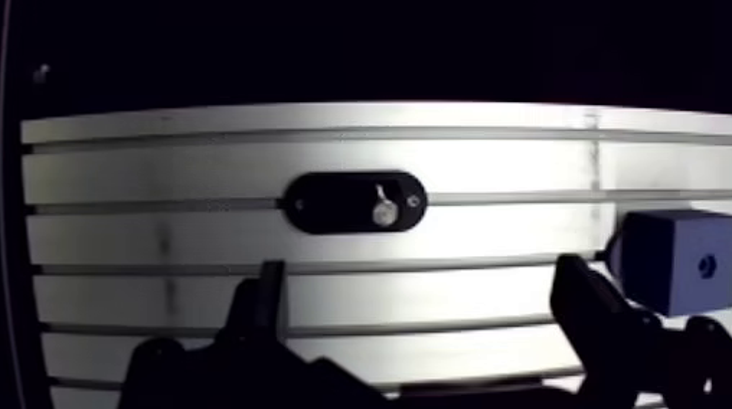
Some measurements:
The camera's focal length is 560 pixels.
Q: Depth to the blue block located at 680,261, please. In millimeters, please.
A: 368 millimeters
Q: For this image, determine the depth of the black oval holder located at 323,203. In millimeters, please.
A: 401 millimeters
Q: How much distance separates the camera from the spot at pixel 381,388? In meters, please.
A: 0.430 meters
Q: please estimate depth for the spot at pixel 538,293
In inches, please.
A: 17.0 inches
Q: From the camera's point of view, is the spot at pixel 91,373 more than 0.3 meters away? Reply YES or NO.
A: YES
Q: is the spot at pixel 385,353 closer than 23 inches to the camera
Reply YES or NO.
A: YES
